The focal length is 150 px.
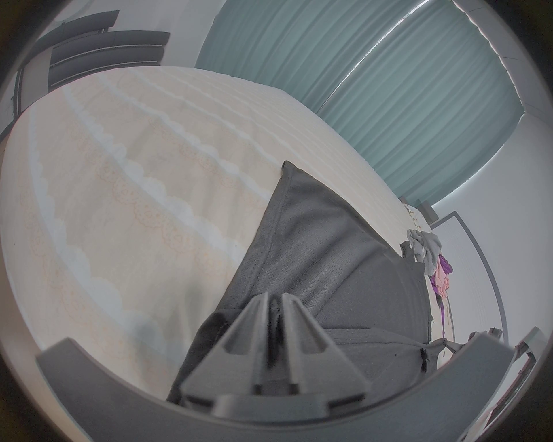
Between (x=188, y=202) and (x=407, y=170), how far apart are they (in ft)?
6.262

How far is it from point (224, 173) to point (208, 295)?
0.377ft

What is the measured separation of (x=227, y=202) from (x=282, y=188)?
0.074 meters

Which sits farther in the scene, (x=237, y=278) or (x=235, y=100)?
(x=235, y=100)

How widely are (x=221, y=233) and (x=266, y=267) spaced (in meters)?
0.044

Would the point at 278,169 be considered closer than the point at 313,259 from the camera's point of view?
No

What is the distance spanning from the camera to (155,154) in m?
0.110

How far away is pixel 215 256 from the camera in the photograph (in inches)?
3.96

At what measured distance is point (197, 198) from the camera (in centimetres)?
11.6

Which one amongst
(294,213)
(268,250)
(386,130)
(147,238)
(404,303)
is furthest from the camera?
(386,130)

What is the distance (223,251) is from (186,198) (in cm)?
5.3

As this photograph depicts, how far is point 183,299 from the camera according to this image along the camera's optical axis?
7.5 cm

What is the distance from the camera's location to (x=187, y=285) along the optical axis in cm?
8.1

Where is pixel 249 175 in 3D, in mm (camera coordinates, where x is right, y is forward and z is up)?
(-30, 166, 52)

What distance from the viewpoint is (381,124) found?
1071 millimetres

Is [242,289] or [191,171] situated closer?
[242,289]

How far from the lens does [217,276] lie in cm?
9.4

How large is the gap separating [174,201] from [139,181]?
36mm

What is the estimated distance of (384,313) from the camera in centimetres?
15.5

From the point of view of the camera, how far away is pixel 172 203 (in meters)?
0.101

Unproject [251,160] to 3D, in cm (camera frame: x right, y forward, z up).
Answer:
(-3.2, 18.3, 7.7)

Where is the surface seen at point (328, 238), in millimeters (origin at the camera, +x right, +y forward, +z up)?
(63, 174, -22)

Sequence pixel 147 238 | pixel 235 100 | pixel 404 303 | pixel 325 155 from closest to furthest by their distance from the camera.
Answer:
pixel 147 238
pixel 404 303
pixel 235 100
pixel 325 155
